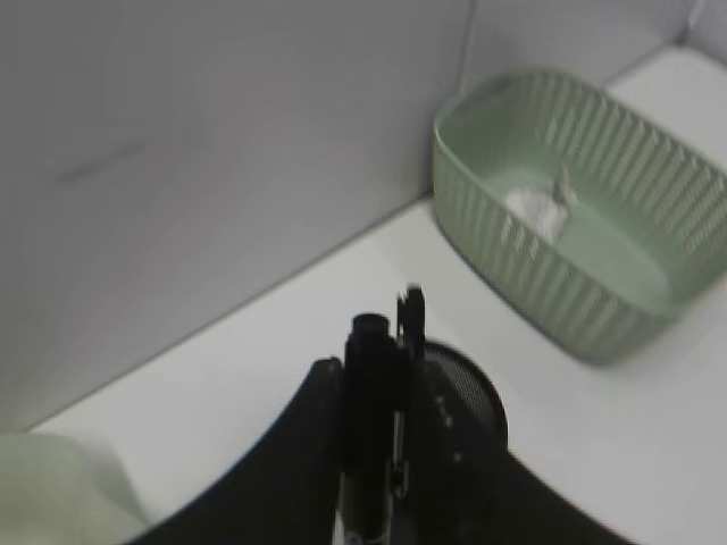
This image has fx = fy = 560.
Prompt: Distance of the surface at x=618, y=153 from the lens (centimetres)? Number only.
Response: 44.7

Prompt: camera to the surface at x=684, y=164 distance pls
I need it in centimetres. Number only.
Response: 40.7

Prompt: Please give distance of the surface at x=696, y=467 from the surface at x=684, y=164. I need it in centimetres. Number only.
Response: 20.7

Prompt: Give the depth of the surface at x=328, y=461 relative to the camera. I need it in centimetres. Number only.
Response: 9.0

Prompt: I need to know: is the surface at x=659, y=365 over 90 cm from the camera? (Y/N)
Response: N

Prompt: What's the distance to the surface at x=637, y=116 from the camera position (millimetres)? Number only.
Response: 421

